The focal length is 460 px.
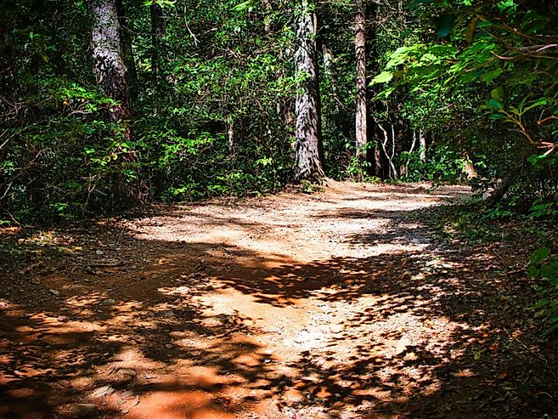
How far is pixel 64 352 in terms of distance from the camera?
3.66 meters

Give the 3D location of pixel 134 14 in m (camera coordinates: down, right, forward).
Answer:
(-7.11, -5.24, 16.90)

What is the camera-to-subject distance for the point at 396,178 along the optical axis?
2097cm

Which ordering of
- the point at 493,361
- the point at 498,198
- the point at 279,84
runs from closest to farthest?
the point at 493,361 → the point at 498,198 → the point at 279,84

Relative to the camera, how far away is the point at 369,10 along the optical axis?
18.3m

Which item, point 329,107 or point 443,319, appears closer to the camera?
point 443,319

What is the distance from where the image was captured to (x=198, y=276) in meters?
5.65

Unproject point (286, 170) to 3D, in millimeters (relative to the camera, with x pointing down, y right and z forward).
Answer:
(-1213, 244, 14205)

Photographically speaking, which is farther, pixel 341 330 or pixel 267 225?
pixel 267 225

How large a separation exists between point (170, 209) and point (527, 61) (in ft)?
28.1

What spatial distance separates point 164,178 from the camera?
12.1 meters

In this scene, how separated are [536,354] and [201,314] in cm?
300

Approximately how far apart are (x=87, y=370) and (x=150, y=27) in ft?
49.3

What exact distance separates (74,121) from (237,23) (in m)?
7.25

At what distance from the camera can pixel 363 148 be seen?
17.8 meters

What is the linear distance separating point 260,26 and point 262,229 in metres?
8.57

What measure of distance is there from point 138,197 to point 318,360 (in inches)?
268

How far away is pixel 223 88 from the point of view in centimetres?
1233

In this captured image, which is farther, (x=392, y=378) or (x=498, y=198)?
(x=498, y=198)

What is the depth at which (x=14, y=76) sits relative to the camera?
6512 mm

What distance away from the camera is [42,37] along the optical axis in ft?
21.5

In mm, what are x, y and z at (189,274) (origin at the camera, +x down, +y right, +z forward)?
(800, -1102, 5730)

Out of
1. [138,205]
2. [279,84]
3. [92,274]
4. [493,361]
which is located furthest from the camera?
[279,84]
